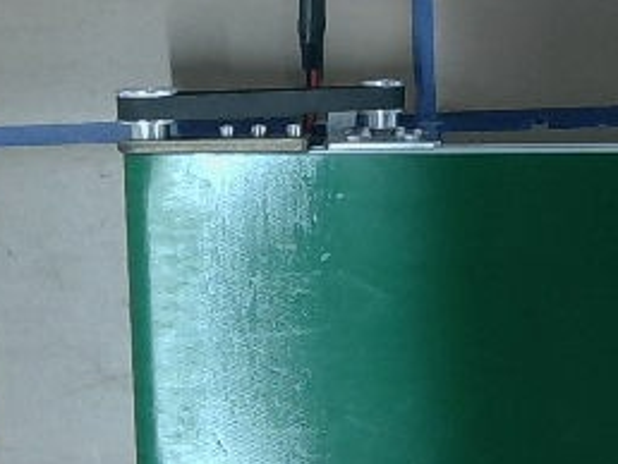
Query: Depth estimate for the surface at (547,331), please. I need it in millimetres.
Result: Estimated at 469 mm.
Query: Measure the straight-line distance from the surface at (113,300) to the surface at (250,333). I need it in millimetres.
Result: 106 mm
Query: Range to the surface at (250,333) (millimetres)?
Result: It's 478 mm away.
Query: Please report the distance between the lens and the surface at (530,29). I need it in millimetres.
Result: I'd estimate 516 mm.
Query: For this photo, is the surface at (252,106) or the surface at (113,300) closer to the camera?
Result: The surface at (252,106) is closer.
